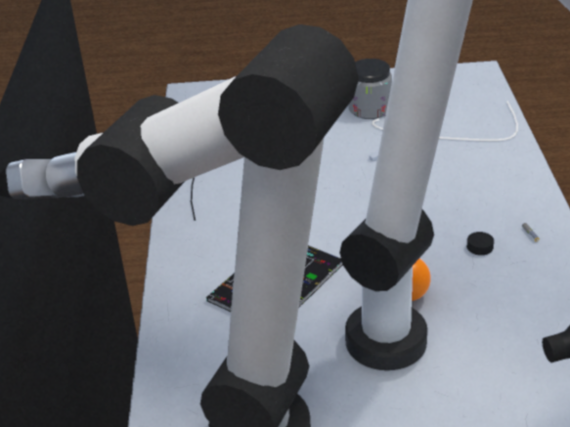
Please report the distance between the lens and the jar at x=372, y=89. Give it in meters. Just the number.
1.91
how far away is the point at x=396, y=283 from the camera in this shot
Give it in meters. Just the number.
1.27
Checking: how far is the cap at x=480, y=243 from my camera right now (meters)? Just the number.
1.58
i need the depth for the point at x=397, y=332
Give it in meters. Just the number.
1.37
